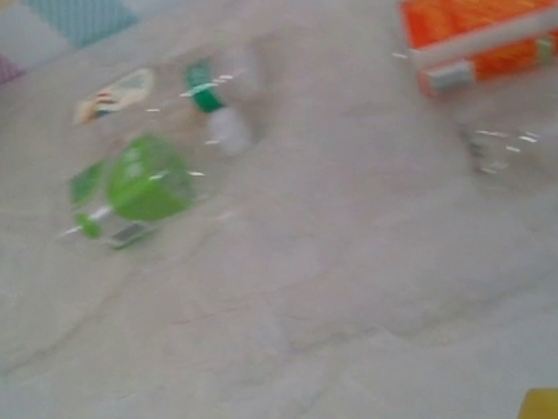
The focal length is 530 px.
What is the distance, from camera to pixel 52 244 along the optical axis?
462 mm

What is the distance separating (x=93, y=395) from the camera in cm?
37.3

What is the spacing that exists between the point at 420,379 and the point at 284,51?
0.882 feet

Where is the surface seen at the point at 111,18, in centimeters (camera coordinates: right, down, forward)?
(-17.5, -20.0, 54.0)

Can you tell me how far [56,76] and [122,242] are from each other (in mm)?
277

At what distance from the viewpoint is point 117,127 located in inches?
15.74

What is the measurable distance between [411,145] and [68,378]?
303 millimetres

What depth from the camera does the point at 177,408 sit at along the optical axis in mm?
337

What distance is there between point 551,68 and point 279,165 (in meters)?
0.178

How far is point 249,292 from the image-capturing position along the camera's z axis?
0.349 metres

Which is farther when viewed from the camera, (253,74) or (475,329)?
(253,74)

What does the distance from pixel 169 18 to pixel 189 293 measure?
29.2cm

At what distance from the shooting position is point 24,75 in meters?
0.609

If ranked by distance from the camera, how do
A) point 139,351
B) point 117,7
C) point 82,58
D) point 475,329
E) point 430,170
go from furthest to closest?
point 82,58 > point 117,7 > point 139,351 > point 430,170 > point 475,329

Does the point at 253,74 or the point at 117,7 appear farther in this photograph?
the point at 117,7

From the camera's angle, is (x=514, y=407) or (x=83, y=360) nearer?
(x=514, y=407)

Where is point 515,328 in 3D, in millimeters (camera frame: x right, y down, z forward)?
(119, 60, 270)

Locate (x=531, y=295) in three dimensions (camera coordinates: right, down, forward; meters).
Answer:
(0.128, 0.043, 0.273)

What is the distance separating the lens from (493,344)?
0.271 metres

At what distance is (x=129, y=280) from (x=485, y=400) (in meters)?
0.262

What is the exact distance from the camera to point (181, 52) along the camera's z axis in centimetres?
48.5

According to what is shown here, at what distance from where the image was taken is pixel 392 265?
1.023 ft

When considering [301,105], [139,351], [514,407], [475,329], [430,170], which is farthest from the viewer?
[301,105]
